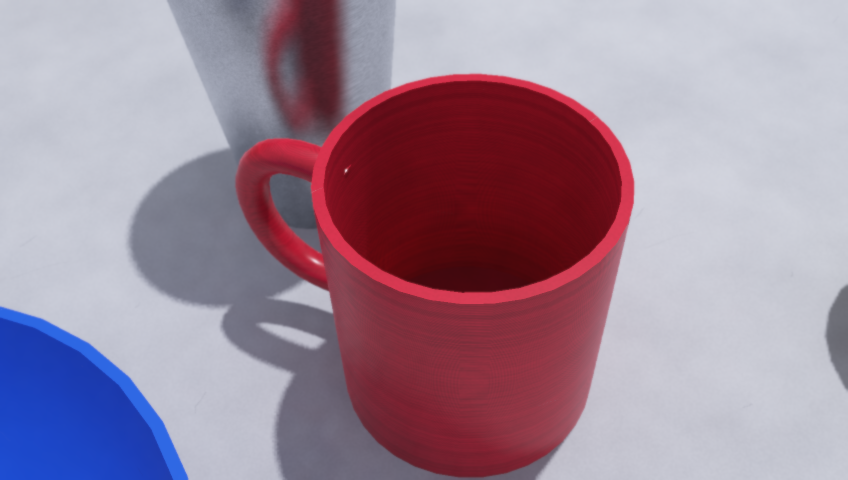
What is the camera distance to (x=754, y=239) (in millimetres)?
300

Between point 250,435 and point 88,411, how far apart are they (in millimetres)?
54

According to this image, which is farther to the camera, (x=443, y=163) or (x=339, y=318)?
(x=443, y=163)

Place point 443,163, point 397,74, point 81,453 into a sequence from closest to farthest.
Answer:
point 81,453
point 443,163
point 397,74

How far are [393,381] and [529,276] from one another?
0.083m

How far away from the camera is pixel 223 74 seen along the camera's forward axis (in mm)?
251

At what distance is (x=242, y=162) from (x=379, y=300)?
0.073 m

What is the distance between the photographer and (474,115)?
0.782ft

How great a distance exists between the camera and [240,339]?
278 millimetres

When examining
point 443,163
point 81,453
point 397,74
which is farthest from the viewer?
point 397,74

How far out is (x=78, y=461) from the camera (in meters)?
0.220

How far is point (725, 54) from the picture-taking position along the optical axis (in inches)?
14.51

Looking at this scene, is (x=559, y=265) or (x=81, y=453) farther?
(x=559, y=265)

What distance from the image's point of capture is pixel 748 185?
31.7 centimetres

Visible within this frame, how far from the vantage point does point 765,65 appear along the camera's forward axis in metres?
0.363

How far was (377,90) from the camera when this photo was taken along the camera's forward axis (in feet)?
0.894

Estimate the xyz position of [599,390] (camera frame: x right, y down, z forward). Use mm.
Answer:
(54, 47, 262)

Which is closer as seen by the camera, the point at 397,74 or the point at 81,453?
the point at 81,453

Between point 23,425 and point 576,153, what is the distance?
0.166 m

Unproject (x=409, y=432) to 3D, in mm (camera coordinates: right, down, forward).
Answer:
(-4, 53, 232)

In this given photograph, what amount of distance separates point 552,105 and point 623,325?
8.8 cm

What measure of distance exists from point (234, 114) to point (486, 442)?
12.7 centimetres

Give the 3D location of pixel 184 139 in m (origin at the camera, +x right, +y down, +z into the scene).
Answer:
(-0.097, -0.041, 0.342)
